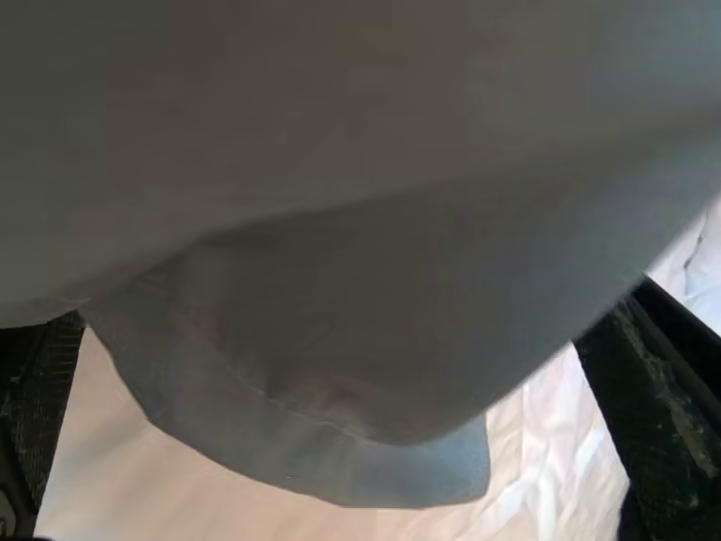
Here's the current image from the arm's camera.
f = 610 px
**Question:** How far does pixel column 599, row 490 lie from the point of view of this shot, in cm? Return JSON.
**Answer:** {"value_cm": 85.2}

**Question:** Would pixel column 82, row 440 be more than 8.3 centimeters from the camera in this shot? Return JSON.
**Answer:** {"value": true}

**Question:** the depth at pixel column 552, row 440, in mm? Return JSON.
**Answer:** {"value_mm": 576}

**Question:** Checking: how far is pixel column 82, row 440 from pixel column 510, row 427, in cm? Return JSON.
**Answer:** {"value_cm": 37.2}

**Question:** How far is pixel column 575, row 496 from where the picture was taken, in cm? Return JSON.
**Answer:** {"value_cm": 71.9}

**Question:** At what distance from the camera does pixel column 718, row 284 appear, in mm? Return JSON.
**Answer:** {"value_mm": 1009}

